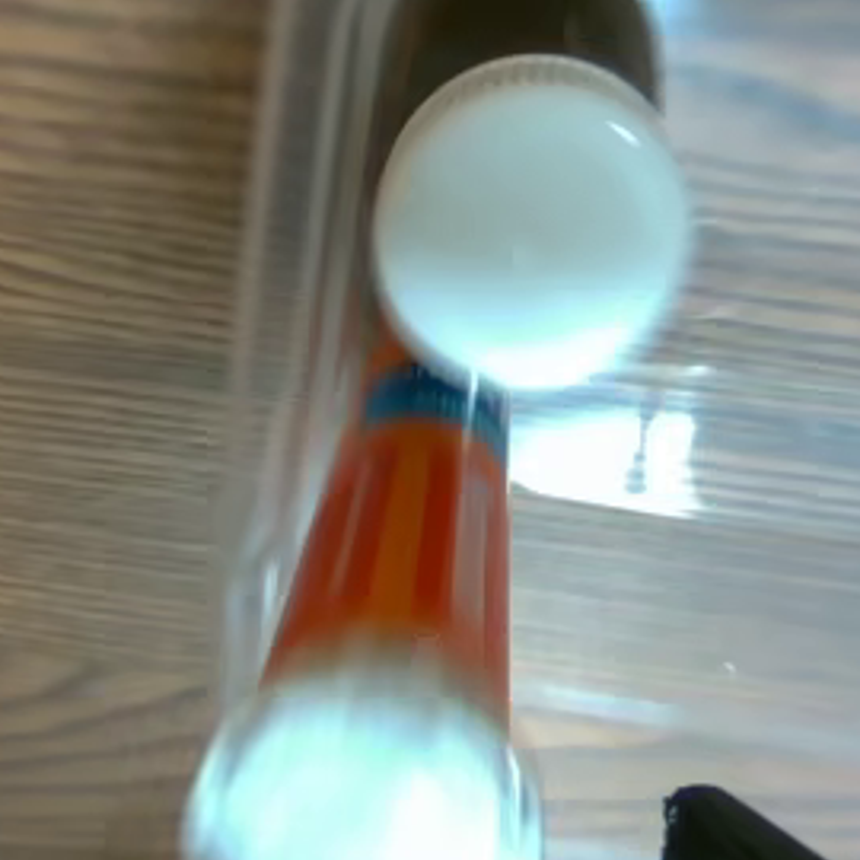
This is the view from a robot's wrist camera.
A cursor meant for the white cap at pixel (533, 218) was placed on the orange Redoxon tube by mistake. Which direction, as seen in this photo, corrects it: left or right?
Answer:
right
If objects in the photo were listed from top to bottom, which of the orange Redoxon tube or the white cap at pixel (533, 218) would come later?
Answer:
the orange Redoxon tube
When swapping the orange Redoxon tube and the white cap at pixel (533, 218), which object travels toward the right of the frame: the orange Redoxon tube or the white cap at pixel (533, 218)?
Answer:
the orange Redoxon tube
